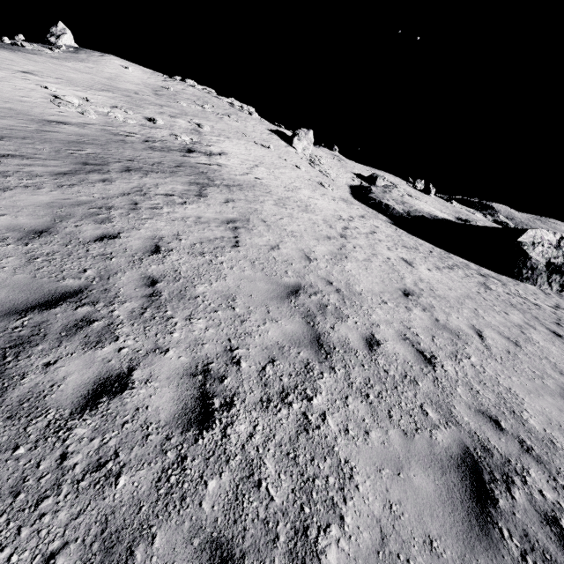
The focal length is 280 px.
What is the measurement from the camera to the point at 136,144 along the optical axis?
15.7m

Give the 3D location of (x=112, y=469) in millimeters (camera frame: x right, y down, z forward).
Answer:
(-1433, 1582, 2383)

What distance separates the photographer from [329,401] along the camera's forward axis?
365 cm

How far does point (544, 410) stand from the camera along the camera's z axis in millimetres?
4797

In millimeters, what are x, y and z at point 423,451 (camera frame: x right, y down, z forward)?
(1665, 1997, 3320)

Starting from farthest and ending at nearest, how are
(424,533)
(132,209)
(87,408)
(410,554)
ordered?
(132,209) → (87,408) → (424,533) → (410,554)

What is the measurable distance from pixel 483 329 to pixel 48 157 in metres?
14.7

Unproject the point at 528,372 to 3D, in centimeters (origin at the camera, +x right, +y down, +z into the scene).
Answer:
(527, 193, 604)

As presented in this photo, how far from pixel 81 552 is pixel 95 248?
4.95 m

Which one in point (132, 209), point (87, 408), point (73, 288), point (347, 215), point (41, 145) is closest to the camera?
point (87, 408)

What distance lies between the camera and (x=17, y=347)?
3.22 meters

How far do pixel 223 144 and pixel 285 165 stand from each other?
709cm

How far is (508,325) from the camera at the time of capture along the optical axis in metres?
8.67

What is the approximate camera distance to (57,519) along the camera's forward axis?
204cm

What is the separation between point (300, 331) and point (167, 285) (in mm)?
2511

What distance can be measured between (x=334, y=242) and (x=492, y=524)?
9.21 meters

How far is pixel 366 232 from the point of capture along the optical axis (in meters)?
16.5

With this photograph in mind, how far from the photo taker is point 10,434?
2445mm

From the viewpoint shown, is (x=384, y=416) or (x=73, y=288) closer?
(x=384, y=416)

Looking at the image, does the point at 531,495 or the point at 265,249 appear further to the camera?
the point at 265,249

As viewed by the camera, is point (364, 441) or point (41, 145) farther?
point (41, 145)

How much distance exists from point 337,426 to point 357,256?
7.80 meters

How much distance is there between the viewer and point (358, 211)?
1022 inches
